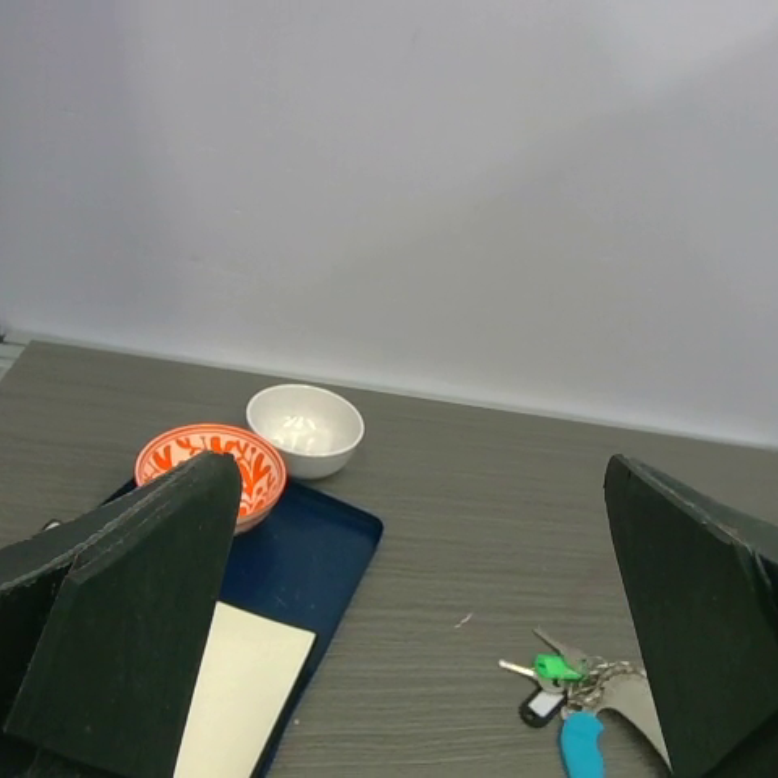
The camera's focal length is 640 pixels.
1. Looking at a transparency of this image from its reverse side, is the blue curved plastic grip at (x=581, y=749) to the right or left?
left
2. Pushing the green-tagged key at (x=551, y=665) from its left side in the image, would it travel toward the edge or the middle of the photo?
the edge
3. Someone facing the camera is told to glance toward the blue curved plastic grip at (x=581, y=749). With 12 o'clock straight ahead, should they glance nearer 9 o'clock or 3 o'clock?
9 o'clock
